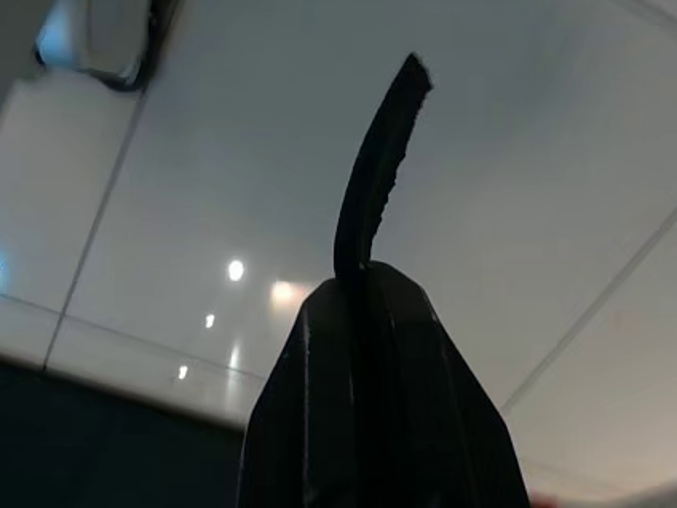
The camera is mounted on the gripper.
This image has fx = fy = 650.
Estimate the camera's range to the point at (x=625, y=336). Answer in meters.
0.784m.
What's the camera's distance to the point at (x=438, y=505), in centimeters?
6.8cm.
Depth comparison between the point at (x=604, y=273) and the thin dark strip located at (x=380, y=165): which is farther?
The point at (x=604, y=273).
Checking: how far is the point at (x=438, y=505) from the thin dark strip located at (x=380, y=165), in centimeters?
4.9cm.
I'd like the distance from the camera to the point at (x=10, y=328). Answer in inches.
30.8in.
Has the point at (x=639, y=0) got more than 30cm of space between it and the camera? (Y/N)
Y.
